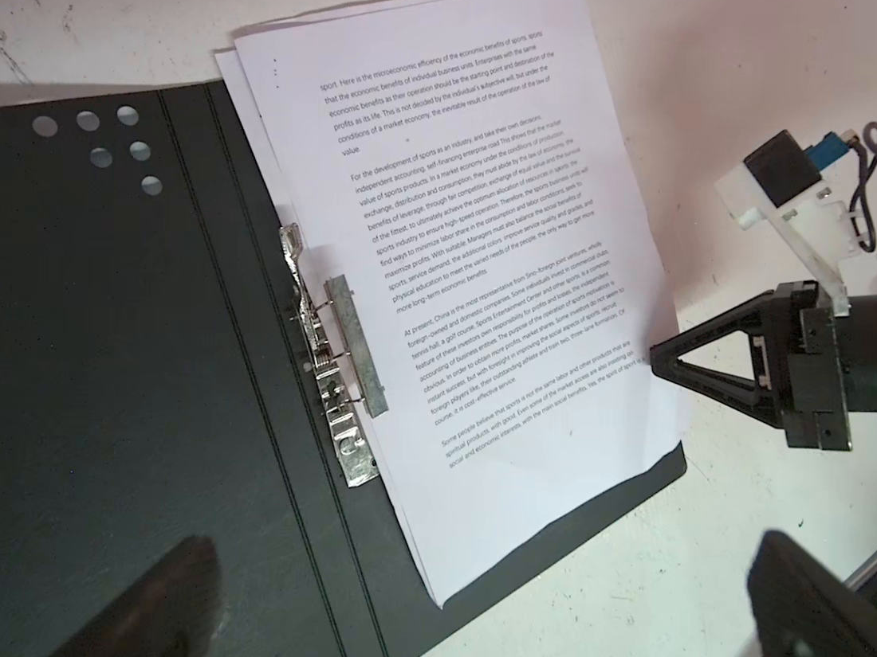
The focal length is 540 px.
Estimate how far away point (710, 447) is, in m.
0.41
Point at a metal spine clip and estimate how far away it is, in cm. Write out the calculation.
Location: (356, 459)
Edge pixels: (292, 224), (362, 483)
Size in the image = √((362 - 292)² + (483 - 224)²) = 268 px
Actual size ≈ 13.4 cm
Distance from the camera = focal length · actual size / size in the image = 540 · 13.4 / 268 = 27.0 cm
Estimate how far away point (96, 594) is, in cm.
23.5
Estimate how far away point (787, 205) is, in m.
0.29
